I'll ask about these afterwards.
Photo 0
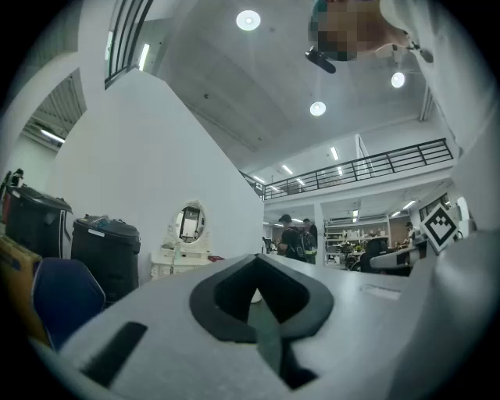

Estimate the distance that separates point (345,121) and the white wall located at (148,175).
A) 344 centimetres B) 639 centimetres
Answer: B) 639 centimetres
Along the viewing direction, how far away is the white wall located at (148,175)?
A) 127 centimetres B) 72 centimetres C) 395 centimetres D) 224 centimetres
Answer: A) 127 centimetres
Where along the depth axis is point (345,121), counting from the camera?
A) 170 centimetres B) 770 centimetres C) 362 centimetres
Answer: C) 362 centimetres
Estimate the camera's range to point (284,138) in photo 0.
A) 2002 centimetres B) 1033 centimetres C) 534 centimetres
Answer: C) 534 centimetres
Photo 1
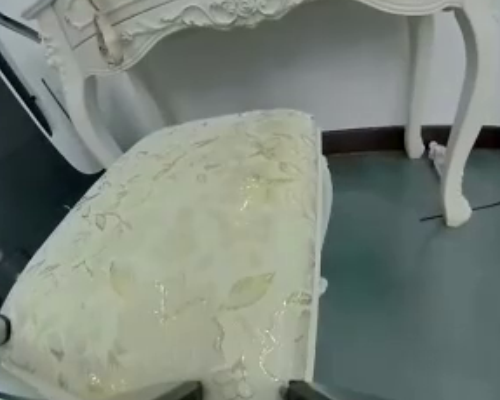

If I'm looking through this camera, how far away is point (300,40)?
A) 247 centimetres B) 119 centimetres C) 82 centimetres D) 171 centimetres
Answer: C) 82 centimetres
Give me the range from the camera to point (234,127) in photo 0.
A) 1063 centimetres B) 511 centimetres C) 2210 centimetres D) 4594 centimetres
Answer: B) 511 centimetres
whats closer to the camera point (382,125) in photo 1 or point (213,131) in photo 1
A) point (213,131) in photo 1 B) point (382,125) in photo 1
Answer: A) point (213,131) in photo 1
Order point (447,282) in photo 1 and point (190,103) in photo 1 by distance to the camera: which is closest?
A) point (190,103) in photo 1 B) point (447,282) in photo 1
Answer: B) point (447,282) in photo 1
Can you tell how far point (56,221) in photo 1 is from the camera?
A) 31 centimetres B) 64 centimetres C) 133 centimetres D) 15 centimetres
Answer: B) 64 centimetres
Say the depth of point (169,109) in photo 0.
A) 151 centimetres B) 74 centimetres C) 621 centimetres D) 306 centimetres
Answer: A) 151 centimetres
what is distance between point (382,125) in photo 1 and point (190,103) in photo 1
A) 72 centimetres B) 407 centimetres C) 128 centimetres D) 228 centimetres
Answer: A) 72 centimetres
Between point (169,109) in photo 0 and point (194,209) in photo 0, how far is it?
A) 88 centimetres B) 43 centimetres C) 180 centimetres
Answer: C) 180 centimetres
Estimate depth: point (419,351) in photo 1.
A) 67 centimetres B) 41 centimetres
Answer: B) 41 centimetres
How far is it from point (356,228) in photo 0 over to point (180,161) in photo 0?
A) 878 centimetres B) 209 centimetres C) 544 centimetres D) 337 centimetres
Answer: C) 544 centimetres
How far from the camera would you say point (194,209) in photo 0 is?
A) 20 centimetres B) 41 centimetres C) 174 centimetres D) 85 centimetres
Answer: C) 174 centimetres
